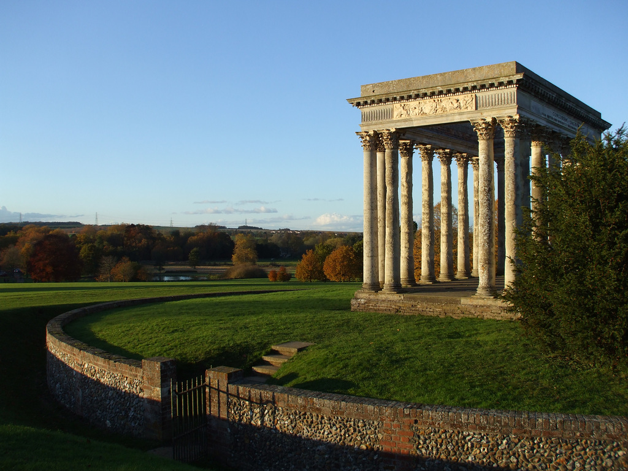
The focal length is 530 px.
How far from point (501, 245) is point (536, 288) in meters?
15.7

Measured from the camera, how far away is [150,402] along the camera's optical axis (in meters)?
14.2

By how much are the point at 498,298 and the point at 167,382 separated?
10.2 metres

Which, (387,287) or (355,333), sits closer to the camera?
(355,333)

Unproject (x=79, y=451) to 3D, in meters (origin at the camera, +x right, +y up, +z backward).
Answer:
(-4.71, -4.34, -10.58)

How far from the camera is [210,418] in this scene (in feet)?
44.3

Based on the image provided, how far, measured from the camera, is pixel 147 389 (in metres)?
14.3

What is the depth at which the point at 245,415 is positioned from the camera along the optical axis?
42.2ft

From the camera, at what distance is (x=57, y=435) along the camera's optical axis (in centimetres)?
1170

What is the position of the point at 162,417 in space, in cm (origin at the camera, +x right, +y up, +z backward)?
(-401, -480, -1391)

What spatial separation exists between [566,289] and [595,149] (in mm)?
3792

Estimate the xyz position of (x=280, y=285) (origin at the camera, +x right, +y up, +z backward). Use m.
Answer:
(-2.85, -4.26, -44.88)

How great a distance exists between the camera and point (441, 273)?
3020 cm

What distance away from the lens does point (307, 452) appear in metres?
11.8

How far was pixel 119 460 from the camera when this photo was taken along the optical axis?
414 inches

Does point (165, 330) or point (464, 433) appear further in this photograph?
point (165, 330)

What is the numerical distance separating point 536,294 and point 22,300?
2910 cm

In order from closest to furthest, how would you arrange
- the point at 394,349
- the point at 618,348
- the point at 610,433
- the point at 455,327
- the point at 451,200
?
the point at 610,433 → the point at 618,348 → the point at 394,349 → the point at 455,327 → the point at 451,200

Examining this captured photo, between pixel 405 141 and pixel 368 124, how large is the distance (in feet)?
12.1

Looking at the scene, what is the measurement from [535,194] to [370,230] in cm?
795

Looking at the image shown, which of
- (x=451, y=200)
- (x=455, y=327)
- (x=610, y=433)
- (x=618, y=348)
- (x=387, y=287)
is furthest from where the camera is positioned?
(x=451, y=200)

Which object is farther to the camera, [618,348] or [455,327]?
[455,327]

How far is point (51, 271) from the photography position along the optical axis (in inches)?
2489
